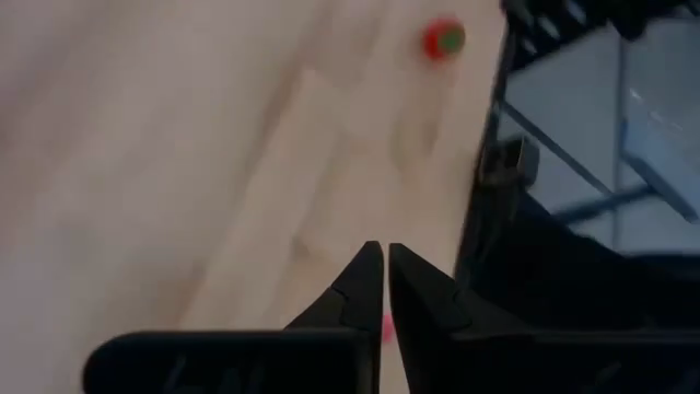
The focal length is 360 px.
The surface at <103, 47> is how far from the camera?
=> 22.2 cm
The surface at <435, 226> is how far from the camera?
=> 32.5 cm
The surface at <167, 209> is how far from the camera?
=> 22.3 cm
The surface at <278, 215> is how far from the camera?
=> 25.6 cm
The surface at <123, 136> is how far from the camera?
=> 21.8 cm
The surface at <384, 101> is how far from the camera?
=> 32.4 cm
